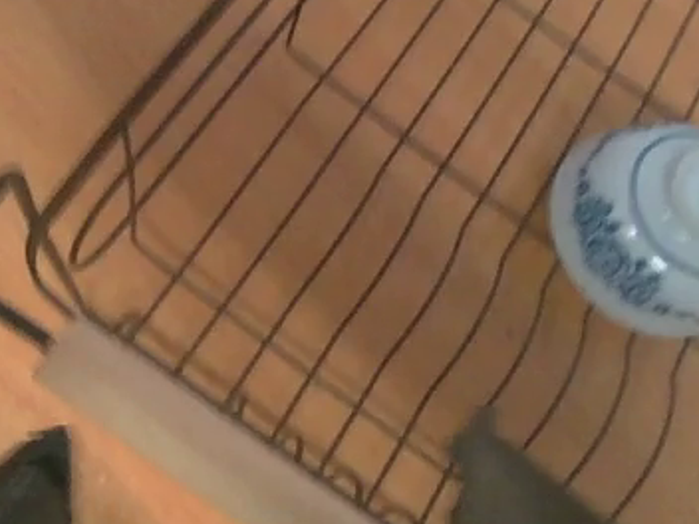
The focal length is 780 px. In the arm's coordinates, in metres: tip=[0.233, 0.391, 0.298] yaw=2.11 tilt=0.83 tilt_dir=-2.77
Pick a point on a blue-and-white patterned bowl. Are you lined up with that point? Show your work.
Blue-and-white patterned bowl: pixel (662, 217)
Spot straight below the gripper: (189, 488)
Offset right in the picture ≈ 0.237 m
Offset up in the picture ≈ 0.127 m
Picture right, in the arm's axes = (cos(yaw), sin(yaw)) = (cos(2.11), sin(2.11)) = (-0.513, 0.858)
Picture up, in the arm's axes = (-sin(yaw), cos(yaw)) = (-0.858, -0.513)
Move = offset right × picture right + offset up × picture up = 0.237 × (-0.513, 0.858) + 0.127 × (-0.858, -0.513) = (-0.231, 0.138) m
New position = tip + move = (0.233, 0.391) + (-0.231, 0.138) = (0.002, 0.529) m
Length of the move = √((-0.231)² + 0.138²) = 0.269 m
Lined up (within 0.02 m)? 0.269 ≥ 0.02, so no
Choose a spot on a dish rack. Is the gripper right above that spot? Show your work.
Dish rack: pixel (304, 219)
Spot straight below the gripper: (189, 488)
Offset right in the picture ≈ 0.073 m
Offset up in the picture ≈ 0.136 m
Picture right, in the arm's axes = (cos(yaw), sin(yaw)) = (cos(2.11), sin(2.11)) = (-0.513, 0.858)
Picture up, in the arm's axes = (-sin(yaw), cos(yaw)) = (-0.858, -0.513)
Move = offset right × picture right + offset up × picture up = 0.073 × (-0.513, 0.858) + 0.136 × (-0.858, -0.513) = (-0.154, -0.007) m
New position = tip + move = (0.233, 0.391) + (-0.154, -0.007) = (0.079, 0.384) m
Length of the move = √((-0.154)² + (-0.007)²) = 0.154 m
Lined up (within 0.02 m)? 0.154 ≥ 0.02, so no
